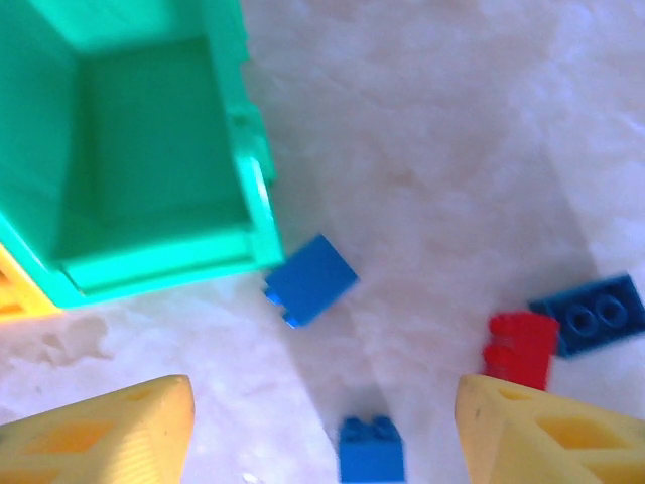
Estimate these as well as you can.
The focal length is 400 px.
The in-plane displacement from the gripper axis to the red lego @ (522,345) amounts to 3.8 inches to the right and 2.2 inches down.
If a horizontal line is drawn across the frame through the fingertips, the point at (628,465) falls below it.
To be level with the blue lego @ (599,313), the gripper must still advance 3.9 inches.
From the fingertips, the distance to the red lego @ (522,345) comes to 5.5 inches.
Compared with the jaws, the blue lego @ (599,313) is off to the right.
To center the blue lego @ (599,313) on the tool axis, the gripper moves 5.6 inches to the right and 1.9 inches down.
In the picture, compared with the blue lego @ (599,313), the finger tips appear lower.
